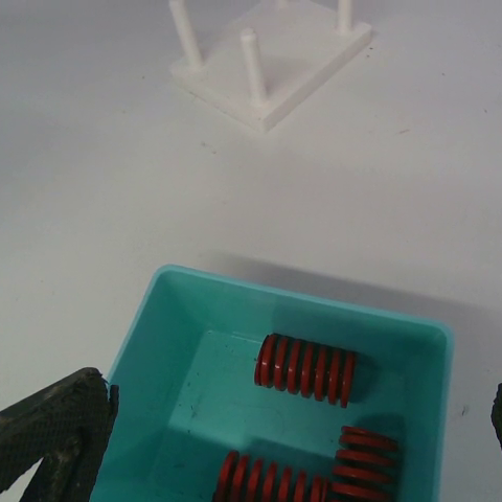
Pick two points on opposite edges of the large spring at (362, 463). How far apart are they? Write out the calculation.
Actual size ~ 2.9 cm
Edges: (335, 459), (394, 469)
Apparent size = sqrt((394 - 335)**2 + (469 - 459)**2) = 60 px
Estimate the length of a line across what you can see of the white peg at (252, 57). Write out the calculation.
Actual size ~ 6.1 cm
Edges: (247, 28), (260, 104)
Apparent size = sqrt((260 - 247)**2 + (104 - 28)**2) = 77 px
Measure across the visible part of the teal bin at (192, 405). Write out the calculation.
Actual size ~ 14.4 cm
Edges: (111, 381), (445, 414)
Apparent size = sqrt((445 - 111)**2 + (414 - 381)**2) = 336 px
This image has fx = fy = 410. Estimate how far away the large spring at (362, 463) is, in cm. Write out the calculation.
Distance from the camera = focal length * actual size / apparent size = 410 * 2.9 / 60 = 19.8 cm
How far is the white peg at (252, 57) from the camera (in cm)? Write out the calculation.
Distance from the camera = focal length * actual size / apparent size = 410 * 6.1 / 77 = 32.5 cm
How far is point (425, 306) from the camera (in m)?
0.26
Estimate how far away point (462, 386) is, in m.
0.24
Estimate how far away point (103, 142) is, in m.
0.36
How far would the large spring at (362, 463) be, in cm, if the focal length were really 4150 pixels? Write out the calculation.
Distance from the camera = focal length * actual size / apparent size = 4150 * 2.9 / 60 = 200.6 cm
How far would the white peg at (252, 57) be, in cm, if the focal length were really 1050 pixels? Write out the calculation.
Distance from the camera = focal length * actual size / apparent size = 1050 * 6.1 / 77 = 83.2 cm
